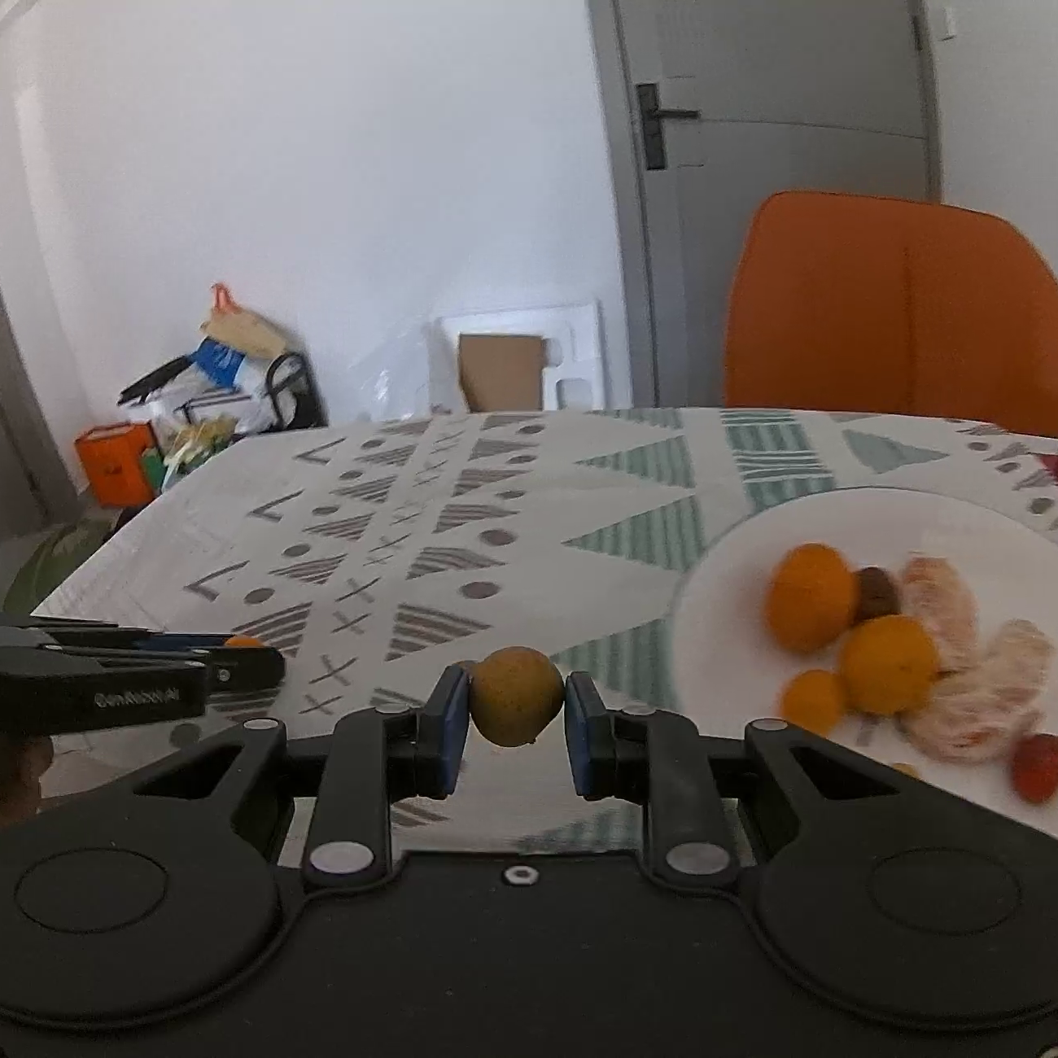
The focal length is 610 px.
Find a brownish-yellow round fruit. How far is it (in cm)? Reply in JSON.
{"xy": [514, 699], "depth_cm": 12.2}
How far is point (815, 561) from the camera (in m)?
0.218
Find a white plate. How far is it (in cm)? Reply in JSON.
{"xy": [727, 670], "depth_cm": 20.9}
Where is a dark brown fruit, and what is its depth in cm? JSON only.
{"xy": [876, 589], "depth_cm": 22.4}
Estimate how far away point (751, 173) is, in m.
1.251
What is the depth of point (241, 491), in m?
0.445
